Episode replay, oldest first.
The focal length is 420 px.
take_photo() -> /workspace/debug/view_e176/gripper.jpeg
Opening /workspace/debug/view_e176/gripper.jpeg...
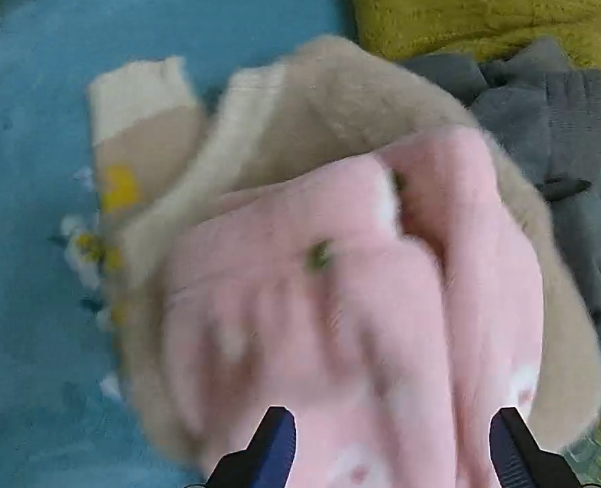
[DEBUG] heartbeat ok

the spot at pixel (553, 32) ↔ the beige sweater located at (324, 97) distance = 17.6 centimeters
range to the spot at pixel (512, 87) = 19.0 centimeters
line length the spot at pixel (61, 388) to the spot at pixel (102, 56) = 22.9 centimeters
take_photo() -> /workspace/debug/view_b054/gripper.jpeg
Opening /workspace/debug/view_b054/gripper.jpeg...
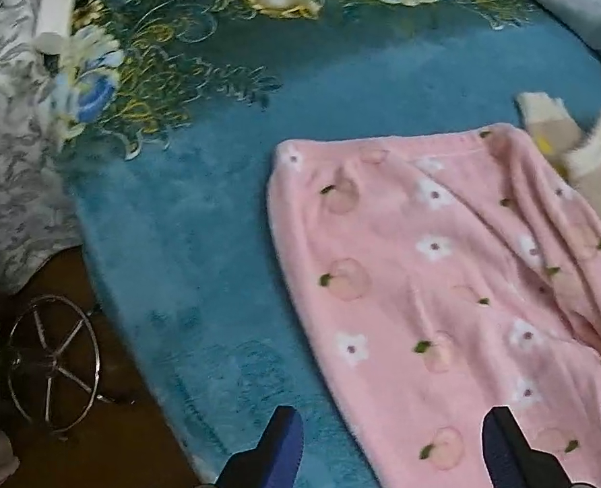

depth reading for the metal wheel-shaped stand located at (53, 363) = 70.4 centimeters
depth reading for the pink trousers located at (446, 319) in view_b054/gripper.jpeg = 37.4 centimeters
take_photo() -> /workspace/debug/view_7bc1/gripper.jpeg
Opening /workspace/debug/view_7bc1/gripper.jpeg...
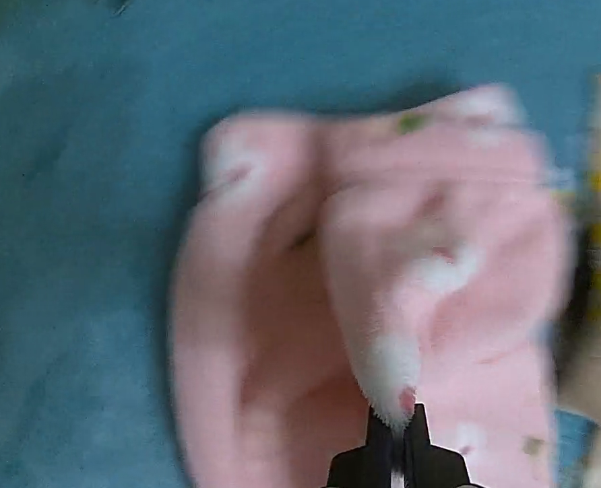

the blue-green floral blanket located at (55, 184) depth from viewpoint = 19.5 centimeters
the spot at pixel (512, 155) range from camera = 16.0 centimeters
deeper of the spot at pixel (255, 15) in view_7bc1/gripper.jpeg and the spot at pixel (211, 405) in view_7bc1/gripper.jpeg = the spot at pixel (255, 15) in view_7bc1/gripper.jpeg
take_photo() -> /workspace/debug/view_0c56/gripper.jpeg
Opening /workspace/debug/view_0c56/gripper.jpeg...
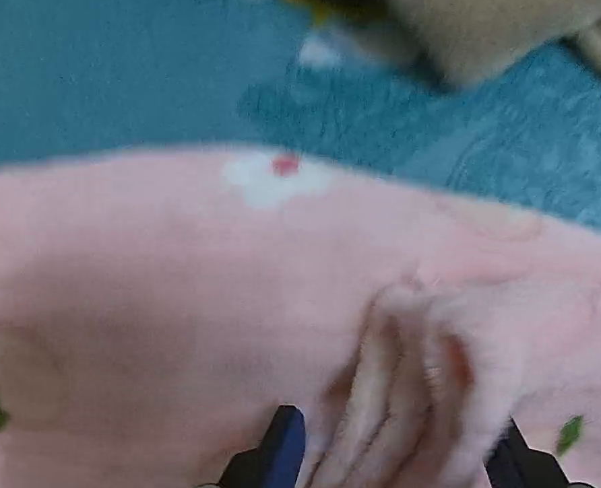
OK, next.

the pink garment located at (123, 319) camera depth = 11.7 centimeters
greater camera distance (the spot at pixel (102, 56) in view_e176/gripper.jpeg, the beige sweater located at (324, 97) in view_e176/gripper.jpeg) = the spot at pixel (102, 56) in view_e176/gripper.jpeg
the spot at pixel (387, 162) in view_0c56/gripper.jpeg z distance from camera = 15.6 centimeters
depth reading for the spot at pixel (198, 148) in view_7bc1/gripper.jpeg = 21.6 centimeters
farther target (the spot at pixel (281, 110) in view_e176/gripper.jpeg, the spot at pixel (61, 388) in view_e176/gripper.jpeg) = the spot at pixel (61, 388) in view_e176/gripper.jpeg
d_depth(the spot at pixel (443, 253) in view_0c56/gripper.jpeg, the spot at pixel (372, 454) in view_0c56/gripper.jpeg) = 2.6 centimeters
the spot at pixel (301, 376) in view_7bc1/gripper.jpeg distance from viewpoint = 17.8 centimeters
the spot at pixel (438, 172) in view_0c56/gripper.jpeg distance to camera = 15.9 centimeters
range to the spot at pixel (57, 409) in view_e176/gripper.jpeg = 24.0 centimeters
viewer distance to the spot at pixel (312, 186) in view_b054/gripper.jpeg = 40.8 centimeters
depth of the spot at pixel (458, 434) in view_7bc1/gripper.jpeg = 16.3 centimeters
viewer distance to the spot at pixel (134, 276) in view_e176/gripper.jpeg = 21.1 centimeters
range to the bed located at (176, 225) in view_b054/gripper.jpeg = 42.1 centimeters
